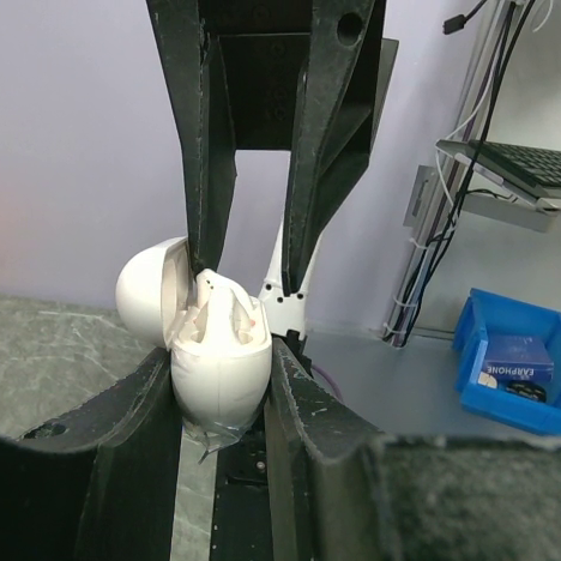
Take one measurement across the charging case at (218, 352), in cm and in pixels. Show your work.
Physical size ~ 4.9 cm
Edges: (150, 248), (256, 409)
Size in pixels = sqrt((256 - 150)**2 + (409 - 248)**2) = 193 px
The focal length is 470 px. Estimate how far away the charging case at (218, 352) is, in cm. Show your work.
Depth = focal length * physical size / size in pixels = 470 * 4.9 / 193 = 11.9 cm
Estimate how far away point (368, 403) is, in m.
0.670
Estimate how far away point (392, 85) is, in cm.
68.4
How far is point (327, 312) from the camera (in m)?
0.856
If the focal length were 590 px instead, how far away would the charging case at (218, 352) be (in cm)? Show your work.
Depth = focal length * physical size / size in pixels = 590 * 4.9 / 193 = 15.0 cm
